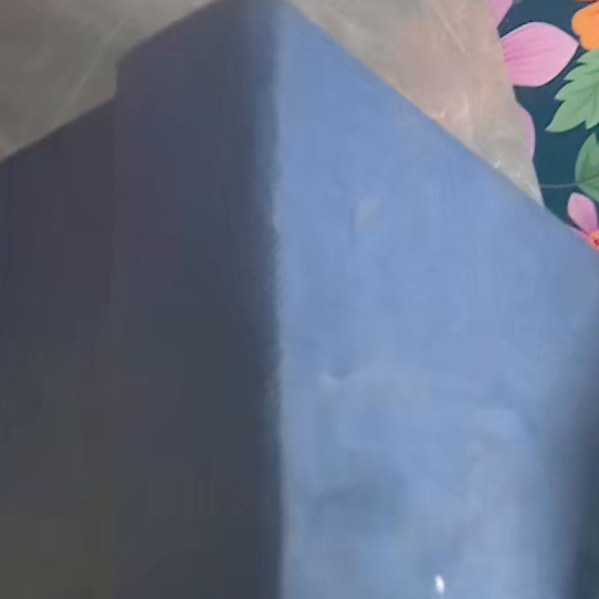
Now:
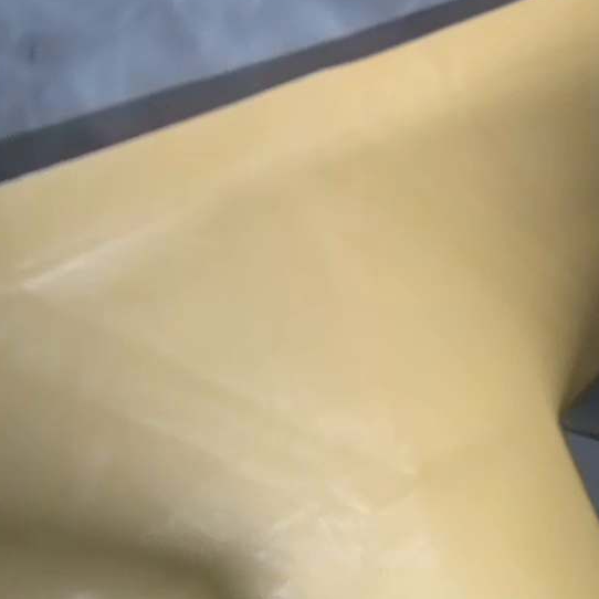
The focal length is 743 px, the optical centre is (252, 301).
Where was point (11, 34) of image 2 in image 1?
out of view
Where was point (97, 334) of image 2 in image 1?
out of view
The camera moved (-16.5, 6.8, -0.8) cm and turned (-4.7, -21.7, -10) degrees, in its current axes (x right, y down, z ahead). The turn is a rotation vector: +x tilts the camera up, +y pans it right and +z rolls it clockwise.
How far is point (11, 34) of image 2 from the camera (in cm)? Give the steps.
In image 1: out of view, so can't triangulate
Estimated depth ≈ 8.7 cm
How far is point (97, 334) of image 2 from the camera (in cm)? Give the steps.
In image 1: out of view, so can't triangulate
Estimated depth ≈ 9.3 cm
